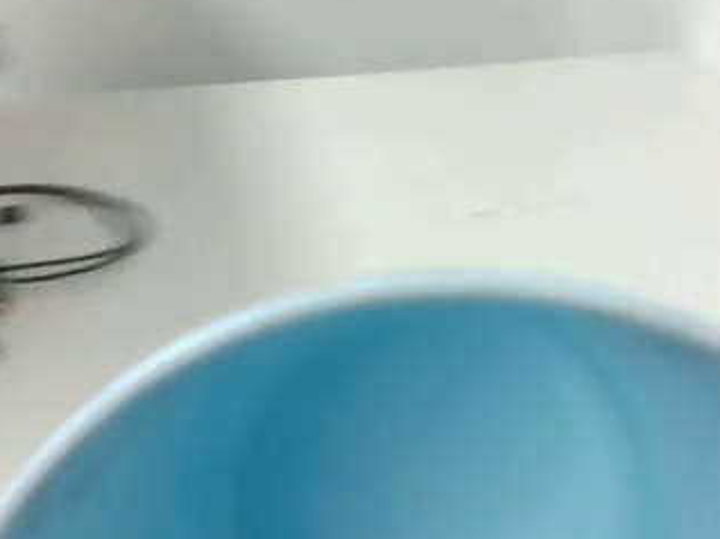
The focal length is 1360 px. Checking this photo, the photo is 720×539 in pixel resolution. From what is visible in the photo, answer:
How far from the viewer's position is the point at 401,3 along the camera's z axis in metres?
1.026

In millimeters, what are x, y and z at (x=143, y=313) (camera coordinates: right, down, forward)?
(-108, 22, 681)

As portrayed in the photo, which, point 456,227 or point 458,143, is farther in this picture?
point 458,143

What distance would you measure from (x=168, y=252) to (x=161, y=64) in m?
0.316

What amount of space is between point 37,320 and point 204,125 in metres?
0.253

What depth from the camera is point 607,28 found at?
3.416 feet

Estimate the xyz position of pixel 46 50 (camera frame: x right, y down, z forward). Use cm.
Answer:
(-23.0, -16.1, 99.5)

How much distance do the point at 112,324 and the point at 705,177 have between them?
35.5cm

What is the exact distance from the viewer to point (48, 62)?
100.1 cm

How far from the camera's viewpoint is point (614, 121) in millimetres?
876

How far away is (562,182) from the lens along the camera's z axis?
0.800m

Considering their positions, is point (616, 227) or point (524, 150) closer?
point (616, 227)

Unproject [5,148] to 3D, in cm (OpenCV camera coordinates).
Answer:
(-22.5, -7.7, 86.3)

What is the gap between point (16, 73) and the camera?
1001 mm

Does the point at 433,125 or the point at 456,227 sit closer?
the point at 456,227

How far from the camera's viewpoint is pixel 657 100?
0.900 meters

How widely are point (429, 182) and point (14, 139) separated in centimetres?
27.5

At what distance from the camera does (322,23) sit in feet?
3.357

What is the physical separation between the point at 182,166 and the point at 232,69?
0.212 metres

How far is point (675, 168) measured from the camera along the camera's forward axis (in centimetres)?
81.4

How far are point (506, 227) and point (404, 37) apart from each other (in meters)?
0.332
